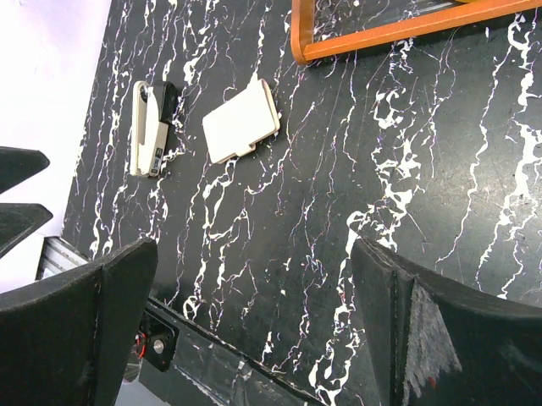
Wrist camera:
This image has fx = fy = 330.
1. What is the depth value of the surface at 250,226?
Approximately 43.1 cm
2. what depth is the surface at 252,139 at
Approximately 41.5 cm
3. Please tell me the depth of the surface at 74,130 as seen from the camera.
Approximately 66.6 cm
4. Estimate how far from the lens the surface at 235,155 is.
Approximately 43.9 cm
5. What's the z-distance of the surface at 122,229 from the camera?
Approximately 56.5 cm
